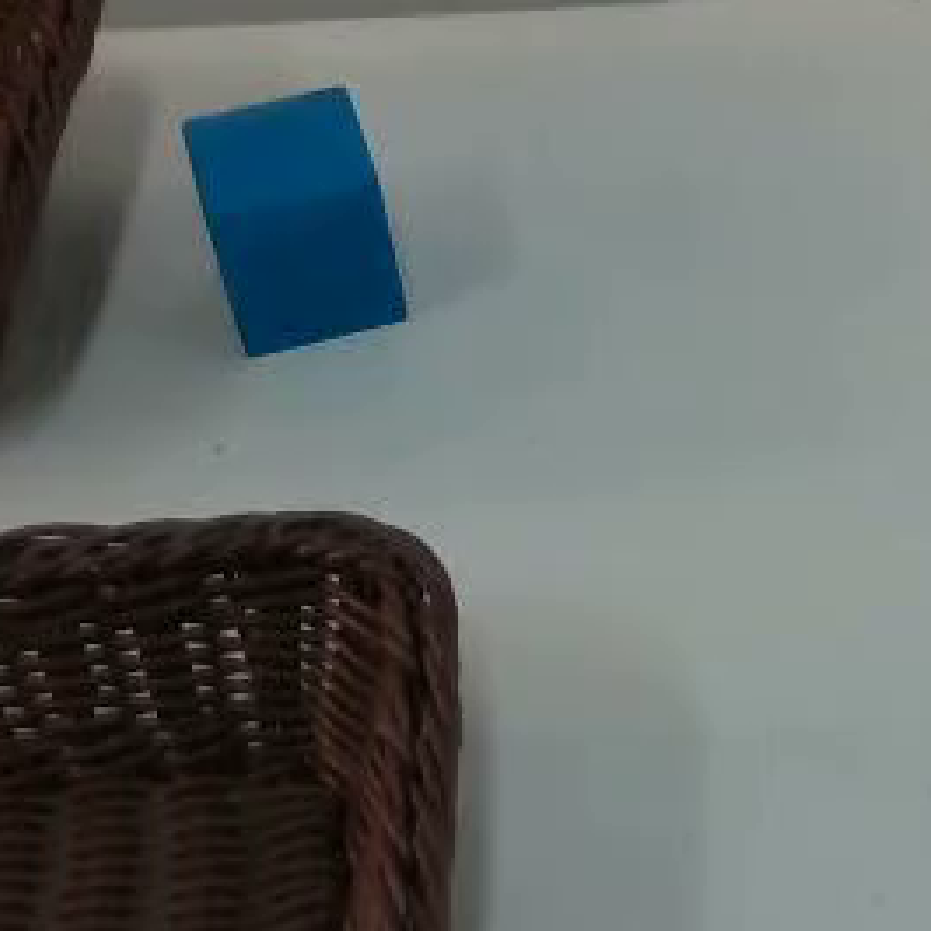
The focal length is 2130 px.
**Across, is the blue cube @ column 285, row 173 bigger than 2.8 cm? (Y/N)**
Y.

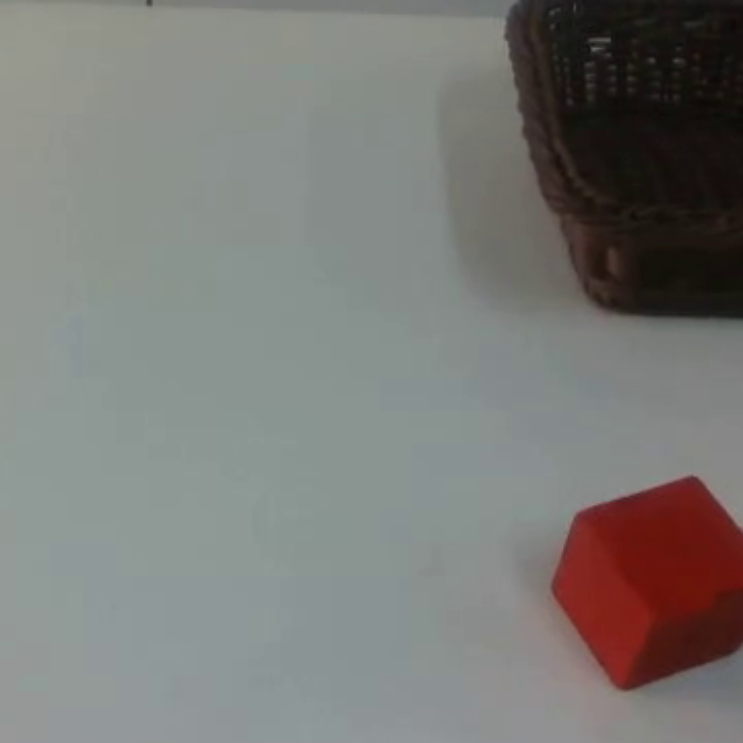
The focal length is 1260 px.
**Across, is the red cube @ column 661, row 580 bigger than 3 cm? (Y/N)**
Y.

